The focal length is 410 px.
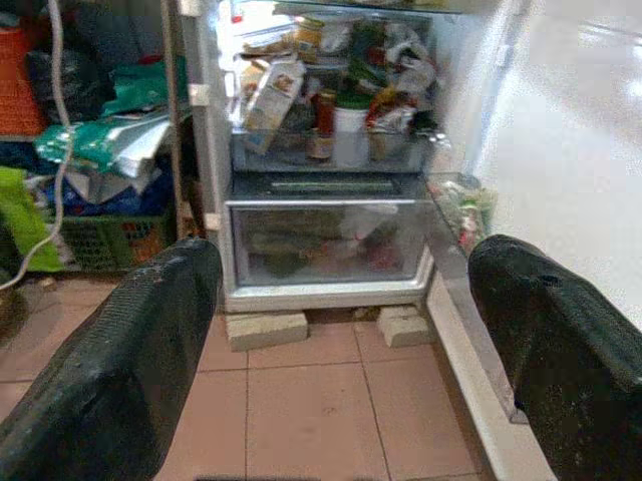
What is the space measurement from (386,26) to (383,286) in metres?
0.599

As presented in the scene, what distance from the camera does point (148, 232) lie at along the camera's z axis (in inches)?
39.64

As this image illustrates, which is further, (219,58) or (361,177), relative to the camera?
(361,177)

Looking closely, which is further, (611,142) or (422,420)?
(422,420)

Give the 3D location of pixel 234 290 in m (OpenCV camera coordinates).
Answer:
(-0.211, 0.120, 0.961)

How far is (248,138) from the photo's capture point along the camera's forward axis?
0.877 meters

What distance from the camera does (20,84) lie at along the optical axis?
0.784m

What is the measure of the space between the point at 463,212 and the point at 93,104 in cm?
77.9

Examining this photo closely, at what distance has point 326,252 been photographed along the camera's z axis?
0.962m

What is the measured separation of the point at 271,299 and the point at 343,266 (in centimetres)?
19.0

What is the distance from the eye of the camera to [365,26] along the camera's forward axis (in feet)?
3.006

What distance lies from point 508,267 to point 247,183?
85.4 cm

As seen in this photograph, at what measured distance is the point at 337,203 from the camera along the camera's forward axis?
86.2 cm

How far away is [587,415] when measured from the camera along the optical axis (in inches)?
2.44

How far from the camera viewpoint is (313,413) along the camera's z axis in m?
0.869

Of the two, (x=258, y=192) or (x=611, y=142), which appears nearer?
(x=611, y=142)

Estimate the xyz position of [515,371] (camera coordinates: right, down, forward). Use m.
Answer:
(0.038, 0.027, 0.082)

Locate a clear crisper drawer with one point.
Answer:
(331, 242)
